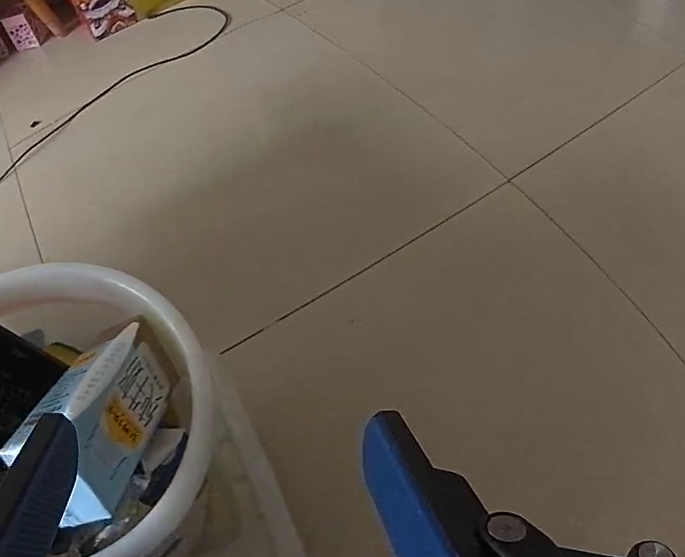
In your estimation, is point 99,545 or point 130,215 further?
point 130,215

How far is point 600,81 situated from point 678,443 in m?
0.591

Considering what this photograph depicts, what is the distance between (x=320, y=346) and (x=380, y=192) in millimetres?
228

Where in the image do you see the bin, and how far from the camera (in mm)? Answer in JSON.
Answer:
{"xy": [192, 360], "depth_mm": 261}

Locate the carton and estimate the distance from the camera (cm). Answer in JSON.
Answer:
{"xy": [122, 396], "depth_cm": 23.6}

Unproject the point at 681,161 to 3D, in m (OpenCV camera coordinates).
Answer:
(0.528, -0.171, 0.708)

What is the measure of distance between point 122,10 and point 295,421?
0.922 meters

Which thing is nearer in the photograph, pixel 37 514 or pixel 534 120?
pixel 37 514

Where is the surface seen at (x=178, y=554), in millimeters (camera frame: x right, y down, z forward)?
(-109, 199, 343)

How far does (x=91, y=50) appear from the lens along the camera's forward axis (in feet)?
3.207

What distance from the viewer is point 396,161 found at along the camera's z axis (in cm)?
73.0

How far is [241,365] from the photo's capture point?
0.577m

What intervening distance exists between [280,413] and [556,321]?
1.053 ft

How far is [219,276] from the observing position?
2.114ft

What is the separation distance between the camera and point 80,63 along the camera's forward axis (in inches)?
37.72

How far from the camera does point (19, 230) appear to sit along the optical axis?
0.714 metres

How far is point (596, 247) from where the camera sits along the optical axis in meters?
0.637

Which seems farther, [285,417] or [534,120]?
[534,120]

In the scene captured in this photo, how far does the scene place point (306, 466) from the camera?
515 mm
